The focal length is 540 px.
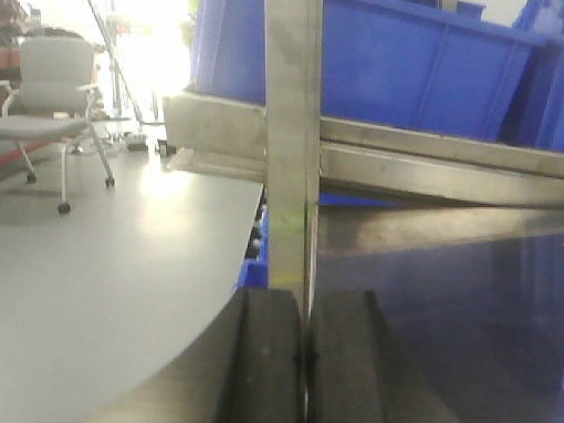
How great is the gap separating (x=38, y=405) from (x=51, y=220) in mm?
1306

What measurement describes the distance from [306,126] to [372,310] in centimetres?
52.9

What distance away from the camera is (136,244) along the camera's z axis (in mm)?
2252

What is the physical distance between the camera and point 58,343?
1.592m

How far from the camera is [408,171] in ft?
2.139

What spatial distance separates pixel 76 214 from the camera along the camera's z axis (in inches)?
101.36

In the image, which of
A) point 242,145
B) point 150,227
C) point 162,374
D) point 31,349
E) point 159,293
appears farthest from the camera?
point 150,227

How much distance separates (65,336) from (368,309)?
1.692 meters

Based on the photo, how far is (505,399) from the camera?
326 millimetres

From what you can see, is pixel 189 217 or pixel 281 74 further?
pixel 189 217

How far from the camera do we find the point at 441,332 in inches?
15.47

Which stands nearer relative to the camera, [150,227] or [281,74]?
[281,74]

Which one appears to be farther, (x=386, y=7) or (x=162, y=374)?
(x=386, y=7)

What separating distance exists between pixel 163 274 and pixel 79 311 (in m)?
0.337

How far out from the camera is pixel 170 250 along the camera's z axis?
2.195 m

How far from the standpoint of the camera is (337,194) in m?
0.675

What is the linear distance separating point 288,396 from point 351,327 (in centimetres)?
2.0

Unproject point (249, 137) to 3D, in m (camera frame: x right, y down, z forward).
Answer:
(-0.040, -0.090, 0.671)

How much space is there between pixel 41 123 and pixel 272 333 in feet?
9.008

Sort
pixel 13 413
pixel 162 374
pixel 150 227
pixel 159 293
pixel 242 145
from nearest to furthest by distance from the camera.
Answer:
1. pixel 162 374
2. pixel 242 145
3. pixel 13 413
4. pixel 159 293
5. pixel 150 227

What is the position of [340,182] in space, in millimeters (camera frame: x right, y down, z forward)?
(70, -35, 660)

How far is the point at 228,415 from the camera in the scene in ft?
0.252

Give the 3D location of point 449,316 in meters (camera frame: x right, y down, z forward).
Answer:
(0.127, 0.079, 0.416)
